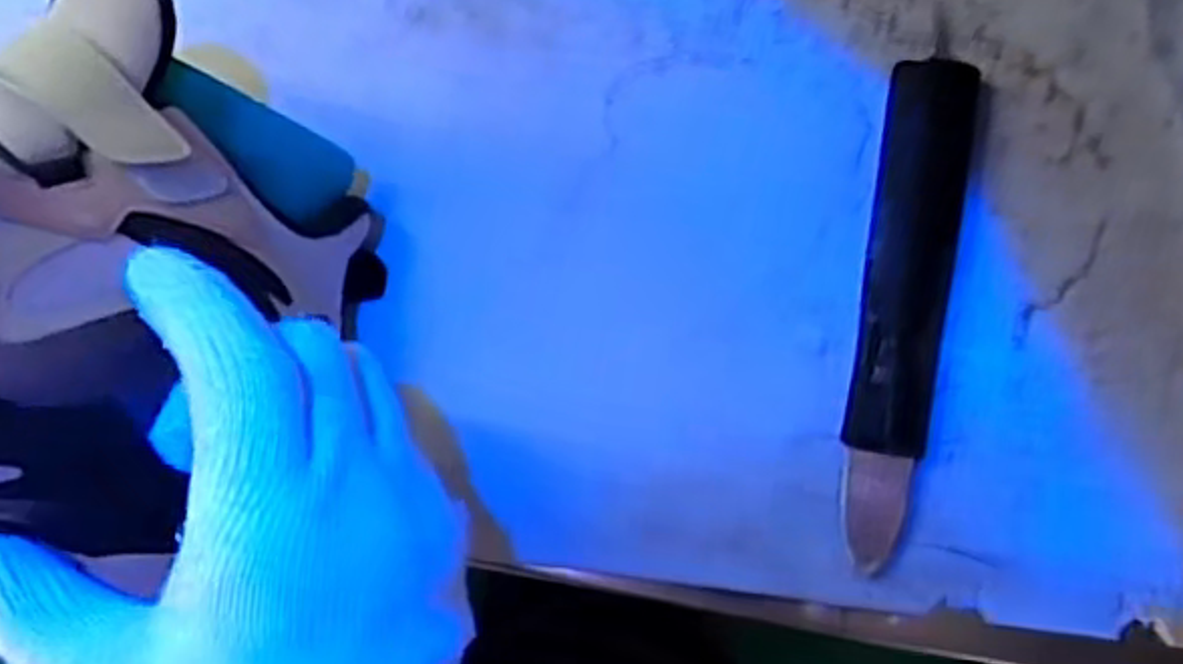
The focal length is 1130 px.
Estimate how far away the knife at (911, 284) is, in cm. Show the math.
Edges: (940, 55), (864, 576)
Physical span across the line of sight ≈ 17.3 cm
Span in the image = √((940 - 864)² + (576 - 55)²) = 527 px
Depth = focal length × physical span / span in the image = 1130 × 17.3 / 527 = 37.1 cm
